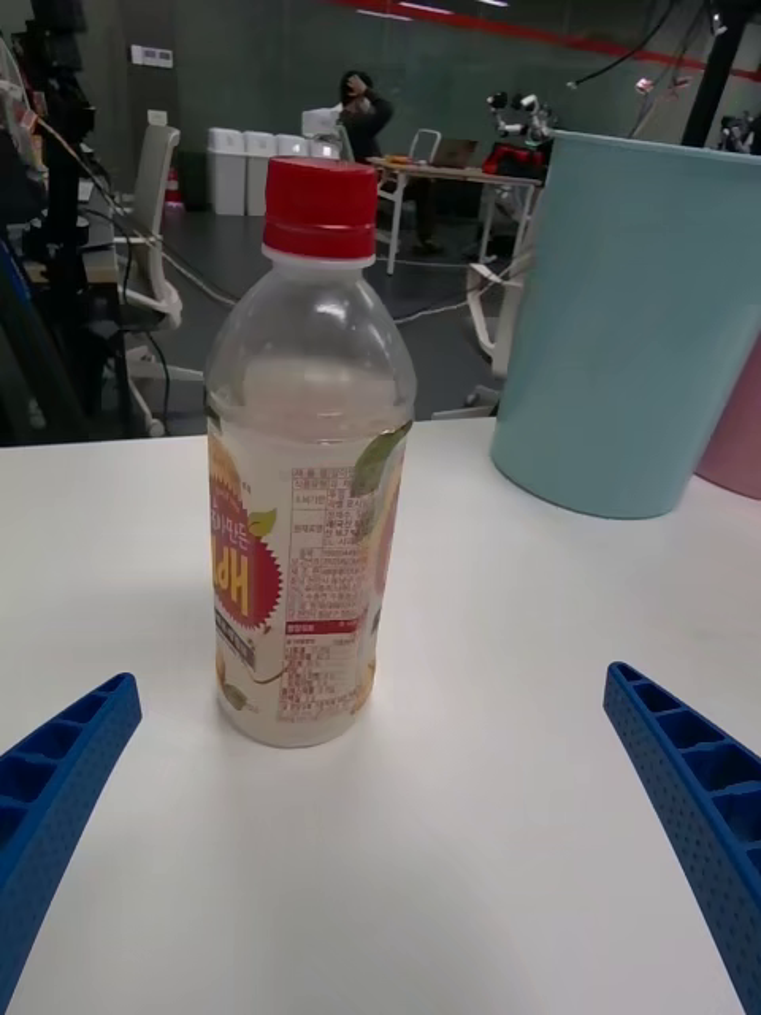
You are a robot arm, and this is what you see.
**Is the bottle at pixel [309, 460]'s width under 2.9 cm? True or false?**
False.

